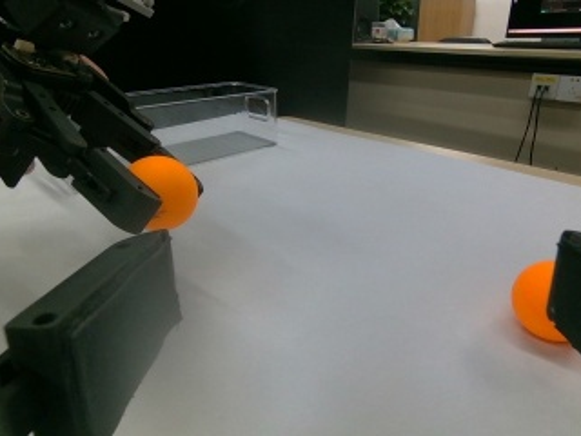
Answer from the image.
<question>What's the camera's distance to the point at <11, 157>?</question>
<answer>8.0 inches.</answer>
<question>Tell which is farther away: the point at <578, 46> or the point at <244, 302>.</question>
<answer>The point at <578, 46>.</answer>
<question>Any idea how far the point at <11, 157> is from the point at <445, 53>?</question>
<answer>61.7 inches.</answer>
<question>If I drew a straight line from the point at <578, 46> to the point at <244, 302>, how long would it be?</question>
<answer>61.9 inches.</answer>
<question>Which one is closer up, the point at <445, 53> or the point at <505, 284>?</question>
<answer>The point at <505, 284>.</answer>
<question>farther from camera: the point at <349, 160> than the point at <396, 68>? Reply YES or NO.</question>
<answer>NO.</answer>
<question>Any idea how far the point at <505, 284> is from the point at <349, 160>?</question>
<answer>10.3 inches.</answer>
